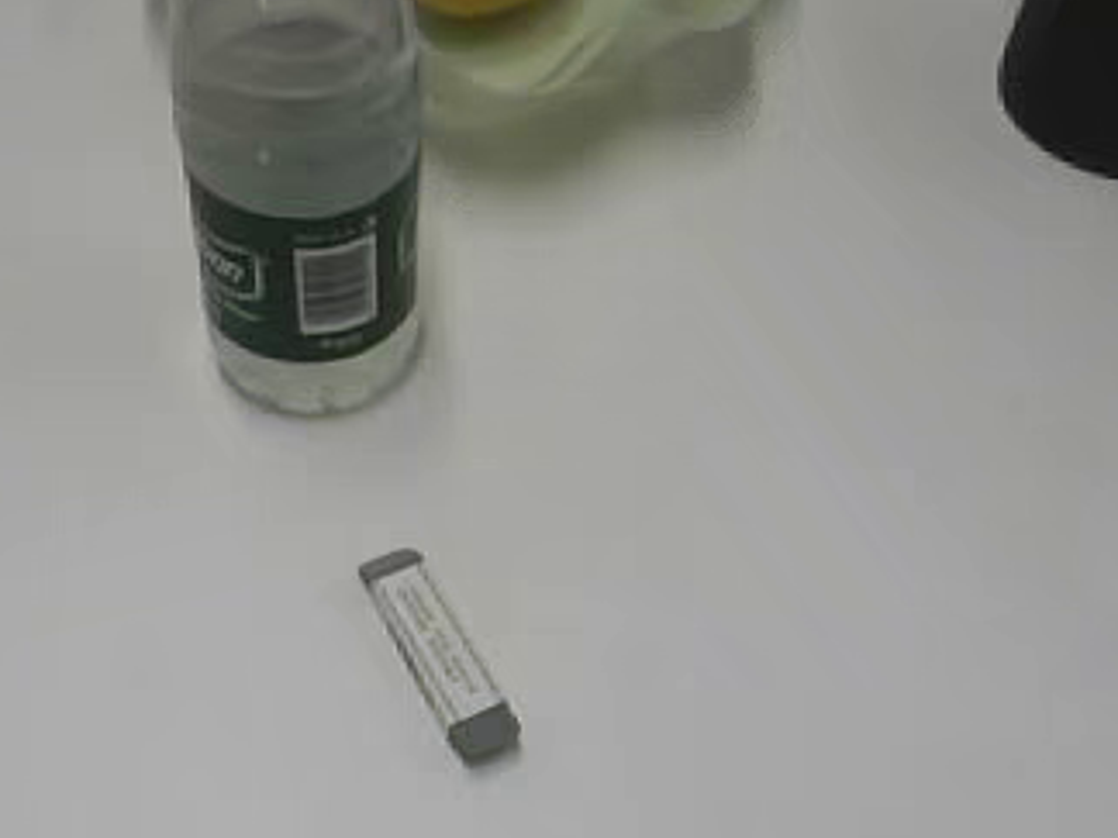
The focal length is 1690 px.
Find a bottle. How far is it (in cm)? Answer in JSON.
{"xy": [291, 5], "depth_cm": 37.1}
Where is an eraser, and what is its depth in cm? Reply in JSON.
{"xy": [446, 667], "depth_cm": 41.2}
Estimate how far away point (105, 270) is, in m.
0.49
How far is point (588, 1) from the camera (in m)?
0.56
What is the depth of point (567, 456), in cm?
46.0
